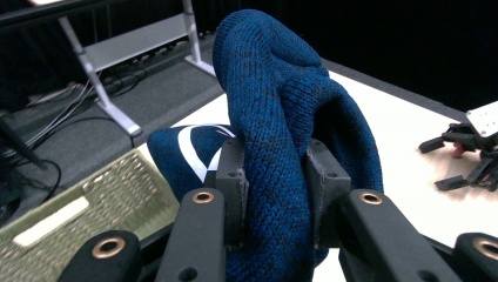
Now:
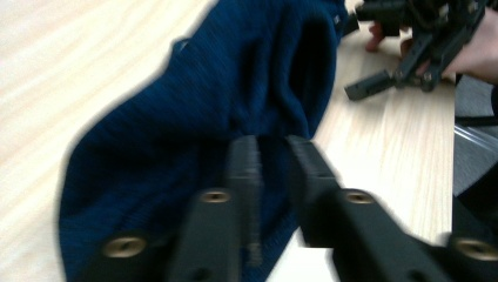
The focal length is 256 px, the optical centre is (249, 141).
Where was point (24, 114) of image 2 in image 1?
hidden
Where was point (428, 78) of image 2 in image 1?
[488, 184]
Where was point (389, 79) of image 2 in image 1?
[464, 181]
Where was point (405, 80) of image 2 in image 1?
[475, 183]
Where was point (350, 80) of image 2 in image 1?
[439, 177]
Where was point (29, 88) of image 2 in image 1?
hidden
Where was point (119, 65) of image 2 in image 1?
hidden
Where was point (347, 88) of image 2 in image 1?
[435, 182]
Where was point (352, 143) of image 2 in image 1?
[441, 216]
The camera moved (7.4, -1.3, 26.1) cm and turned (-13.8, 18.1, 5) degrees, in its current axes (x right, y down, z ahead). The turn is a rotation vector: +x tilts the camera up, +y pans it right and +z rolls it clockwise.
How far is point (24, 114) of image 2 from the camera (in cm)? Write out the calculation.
In image 1: hidden, so can't triangulate
Depth by eye ≈ 19.3 cm
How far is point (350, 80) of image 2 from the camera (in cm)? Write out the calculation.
In image 1: (439, 177)
Lens distortion: small
Without the rotation = (439, 177) rotated by (13.8, -18.1, -5) degrees = (334, 103)
Parallax in y = 103 - 80 = 23 px
Pixels from centre = 103 - 141 = -38 px
Depth = (focal length × move down - pixels from centre × move ahead) / parallax = (256 × (-1.3) - (-38) × 26.1) / 23 = (-332.8 - (-991.8)) / 23 = 659 / 23 = 28.7 cm
